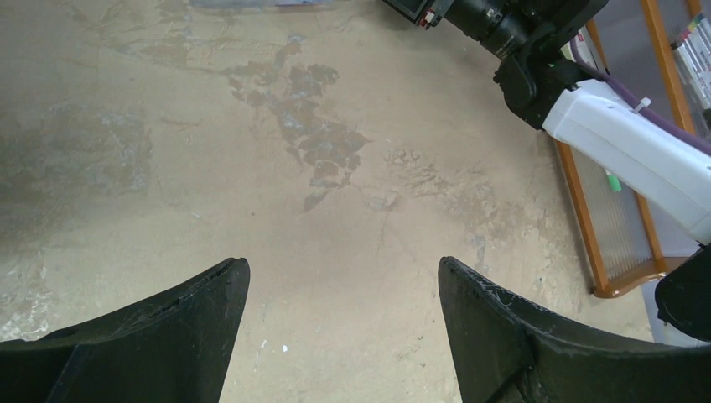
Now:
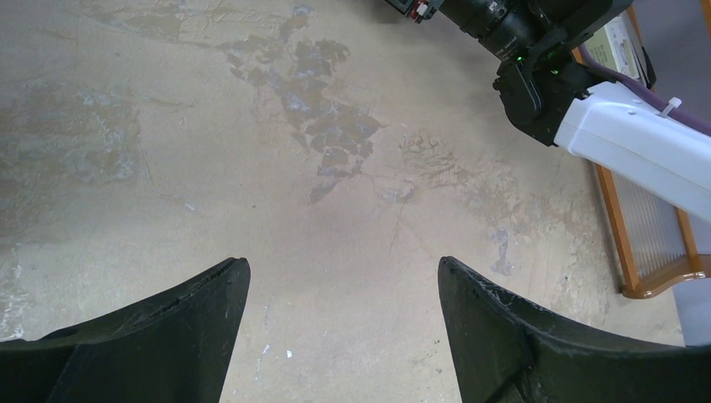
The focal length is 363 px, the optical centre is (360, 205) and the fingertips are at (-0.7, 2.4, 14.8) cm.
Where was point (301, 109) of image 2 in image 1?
[295, 127]
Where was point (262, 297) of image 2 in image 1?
[260, 296]
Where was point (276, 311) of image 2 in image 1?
[273, 309]
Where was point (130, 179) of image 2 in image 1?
[142, 190]
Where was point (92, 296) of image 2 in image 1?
[108, 295]
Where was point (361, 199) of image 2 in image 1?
[350, 207]
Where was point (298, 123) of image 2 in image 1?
[292, 140]
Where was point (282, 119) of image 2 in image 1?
[278, 136]
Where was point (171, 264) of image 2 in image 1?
[178, 266]
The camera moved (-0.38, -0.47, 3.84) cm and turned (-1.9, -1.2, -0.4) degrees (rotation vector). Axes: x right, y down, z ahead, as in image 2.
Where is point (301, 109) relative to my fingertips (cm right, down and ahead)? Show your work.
Same point in image 1: (295, 127)
Lens distortion: small
Corrected for the turn = (295, 127) rotated by (1.9, 1.2, 0.4) degrees = (303, 114)
Disparity in y = 114 - 109 = 5 px, too small to triangulate
Estimated depth ~ 35.6 cm
Right of the camera = (x - centre x) * depth / focal length = (301 - 360) * 35.6 / 363 = -5.8 cm
Down from the camera = (y - centre y) * depth / focal length = (109 - 205) * 35.6 / 363 = -9.4 cm
From the fingertips = (right, down, depth) - fingertips = (-5.8, -9.4, 35.6) - (-0.7, 2.4, 14.8) = (-5.1, -11.8, 20.8) cm
If I closed now, would that point be between the fingertips? no
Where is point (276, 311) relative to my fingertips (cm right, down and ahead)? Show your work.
Same point in image 1: (273, 309)
Lens distortion: small
Corrected for the turn = (273, 309) rotated by (1.9, 1.2, 0.4) degrees = (281, 295)
Disparity in y = 295 - 311 = -16 px
Pixels from centre = 295 - 205 = 90 px
Depth = (focal length * move down - pixels from centre * move ahead) / disparity = (363 * (-0.47) - 90 * 3.84) / (-16) = (-170.61 - 345.6) / (-16) = -516.21 / (-16) = 32.3 cm
Right of the camera = (x - centre x) * depth / focal length = (276 - 360) * 32.3 / 363 = -7.5 cm
Down from the camera = (y - centre y) * depth / focal length = (311 - 205) * 32.3 / 363 = 9.4 cm
From the fingertips = (right, down, depth) - fingertips = (-7.5, 9.4, 32.3) - (-0.7, 2.4, 14.8) = (-6.8, 7.0, 17.5) cm
If I closed now, would that point be between the fingertips? no
